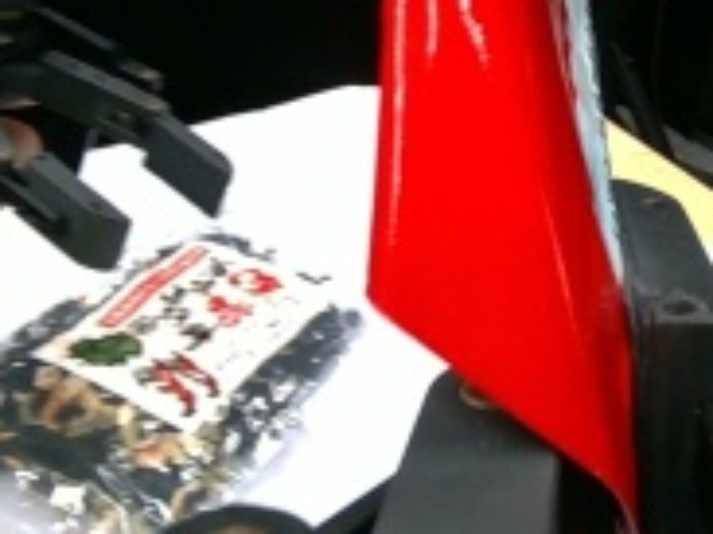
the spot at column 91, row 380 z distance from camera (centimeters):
44.3
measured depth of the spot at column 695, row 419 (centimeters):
7.6
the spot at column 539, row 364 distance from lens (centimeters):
6.5
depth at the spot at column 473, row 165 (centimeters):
6.6
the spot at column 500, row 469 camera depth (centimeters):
6.3
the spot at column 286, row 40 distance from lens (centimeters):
131.7
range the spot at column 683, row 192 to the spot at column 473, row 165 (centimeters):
59.1
